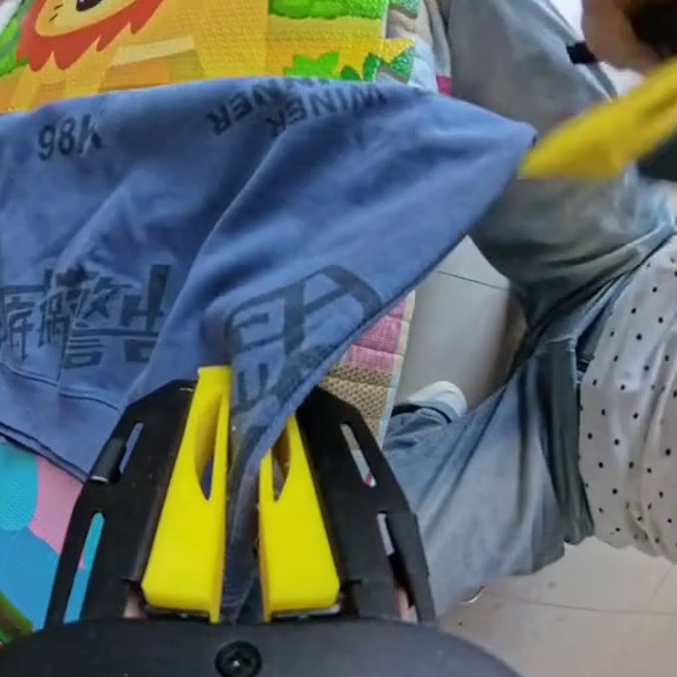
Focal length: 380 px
- Is the camera more than 20 centimetres away from the surface at <372, 67>?
[A] No
[B] Yes
- [B] Yes
- Find out if the surface at <157, 498> is farther than 4 centimetres from the camera
[A] Yes
[B] No
- [A] Yes
- Which is nearer in depth, the surface at <526, 87> or the surface at <214, 36>?
[A] the surface at <526, 87>
[B] the surface at <214, 36>
- [B] the surface at <214, 36>
- Does the surface at <535, 629> lie farther from the camera than the surface at <321, 56>?
[A] Yes
[B] No
- [A] Yes
- How far off is the surface at <4, 503> from whoever took this picture?
[A] 15 centimetres
[B] 31 centimetres
- [B] 31 centimetres
- If you stretched a string from the surface at <4, 503> straight to the surface at <214, 36>, how long would it be?
[A] 101 centimetres
[B] 59 centimetres
- [B] 59 centimetres
